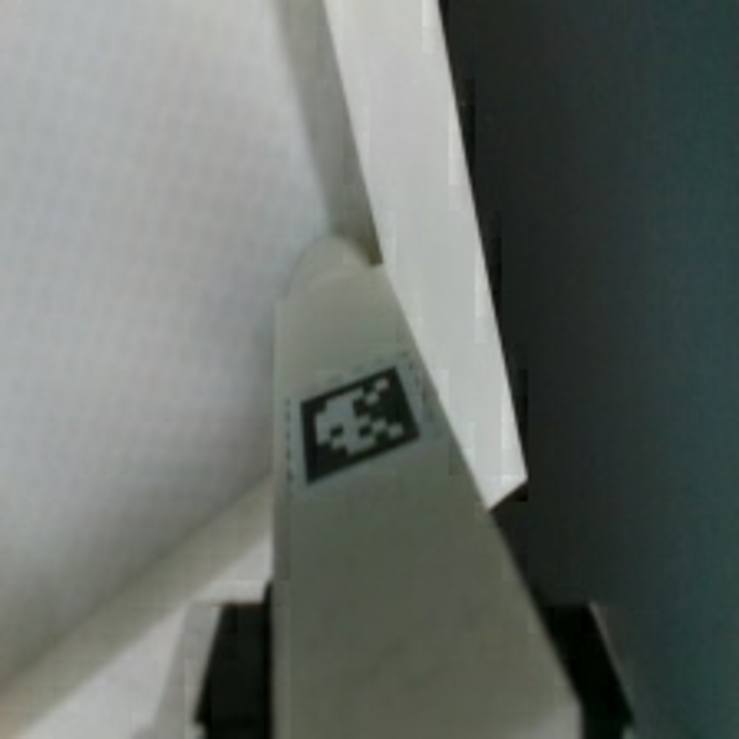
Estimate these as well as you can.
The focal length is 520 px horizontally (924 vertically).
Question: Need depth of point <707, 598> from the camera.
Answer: around 22 centimetres

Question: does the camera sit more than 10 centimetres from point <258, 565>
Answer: yes

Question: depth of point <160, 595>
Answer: around 18 centimetres

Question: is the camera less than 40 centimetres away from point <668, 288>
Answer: yes

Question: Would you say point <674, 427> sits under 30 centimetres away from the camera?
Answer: yes

